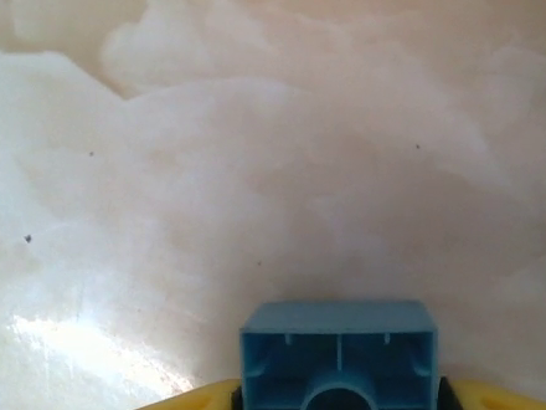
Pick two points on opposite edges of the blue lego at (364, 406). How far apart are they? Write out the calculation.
Real size ≈ 3.2 cm
Endpoints: (243, 406), (434, 406)
Size in the image = 434 - 243 = 191 px
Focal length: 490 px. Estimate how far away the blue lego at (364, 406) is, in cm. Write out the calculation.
Depth = focal length * real size / size in the image = 490 * 3.2 / 191 = 8.2 cm
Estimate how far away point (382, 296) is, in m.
0.100
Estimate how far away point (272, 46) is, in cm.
9.8
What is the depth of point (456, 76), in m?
0.097
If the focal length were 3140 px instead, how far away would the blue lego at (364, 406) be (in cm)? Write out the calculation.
Depth = focal length * real size / size in the image = 3140 * 3.2 / 191 = 52.6 cm
